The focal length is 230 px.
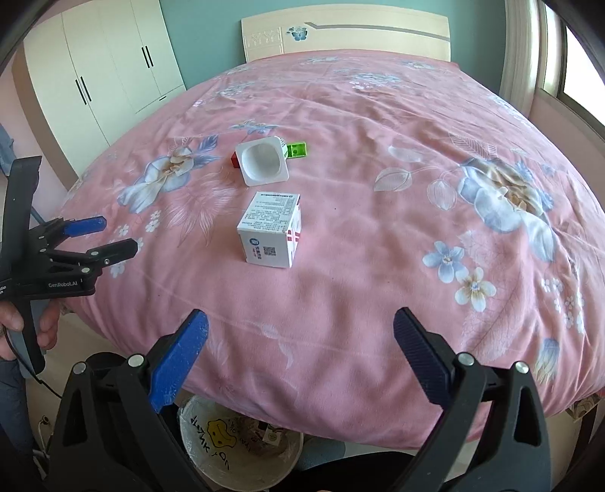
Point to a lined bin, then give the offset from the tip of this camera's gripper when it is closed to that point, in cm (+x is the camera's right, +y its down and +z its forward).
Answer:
(242, 442), offset (-15.5, 48.6, 31.6)

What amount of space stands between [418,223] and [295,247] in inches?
5.14

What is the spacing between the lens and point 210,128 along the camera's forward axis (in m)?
0.472

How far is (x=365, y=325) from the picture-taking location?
0.172 meters

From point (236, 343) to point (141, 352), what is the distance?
0.144 meters

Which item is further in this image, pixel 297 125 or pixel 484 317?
pixel 297 125

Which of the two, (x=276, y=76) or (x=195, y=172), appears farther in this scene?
(x=276, y=76)

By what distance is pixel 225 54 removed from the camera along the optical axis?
161.0 cm

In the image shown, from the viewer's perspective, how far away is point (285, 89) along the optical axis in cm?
61.1

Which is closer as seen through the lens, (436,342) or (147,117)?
(436,342)

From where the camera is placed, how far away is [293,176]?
30.1cm

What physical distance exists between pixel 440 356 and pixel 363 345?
0.346 ft

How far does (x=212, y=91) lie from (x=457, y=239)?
1.184 meters

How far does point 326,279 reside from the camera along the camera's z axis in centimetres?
19.8

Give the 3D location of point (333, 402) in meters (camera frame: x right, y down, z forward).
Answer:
(0.027, 0.124, 0.156)

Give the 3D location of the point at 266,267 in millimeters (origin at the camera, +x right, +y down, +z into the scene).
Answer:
(-30, 18, 211)

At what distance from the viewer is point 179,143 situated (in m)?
0.444

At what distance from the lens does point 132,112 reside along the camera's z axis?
143.1cm
